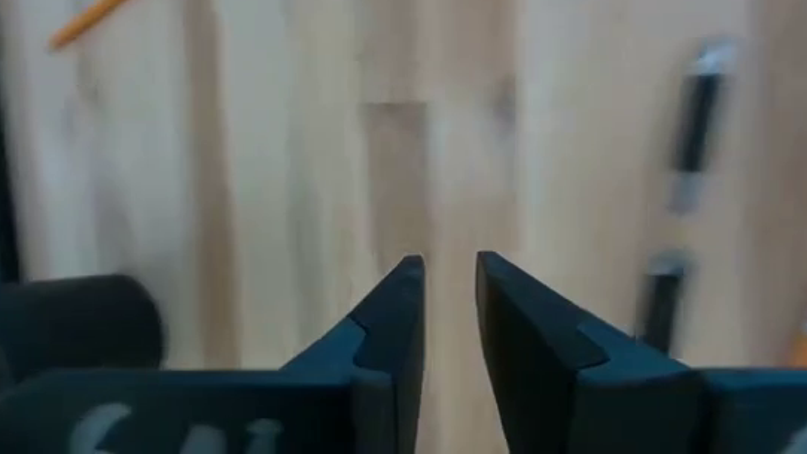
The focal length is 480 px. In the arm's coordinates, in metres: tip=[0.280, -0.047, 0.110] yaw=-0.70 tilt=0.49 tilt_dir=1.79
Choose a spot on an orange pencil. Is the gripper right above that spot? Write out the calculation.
Orange pencil: pixel (81, 24)
Going straight down, the gripper lands at: (530, 218)
Error right in the image ≈ -0.301 m
Error up in the image ≈ 0.120 m
Image right, in the arm's axes = (cos(yaw), sin(yaw)) = (cos(-0.70), sin(-0.70)) = (0.765, -0.644)
Image up, in the arm's axes = (-sin(yaw), cos(yaw)) = (0.644, 0.765)
Move = error right · image right + error up · image up = -0.301 · (0.765, -0.644) + 0.120 · (0.644, 0.765) = (-0.153, 0.286) m
New position = tip + move = (0.280, -0.047) + (-0.153, 0.286) = (0.127, 0.239) m
Distance to move = √((-0.153)² + 0.286²) = 0.324 m
Lined up (within 0.02 m)? 0.324 ≥ 0.02, so no
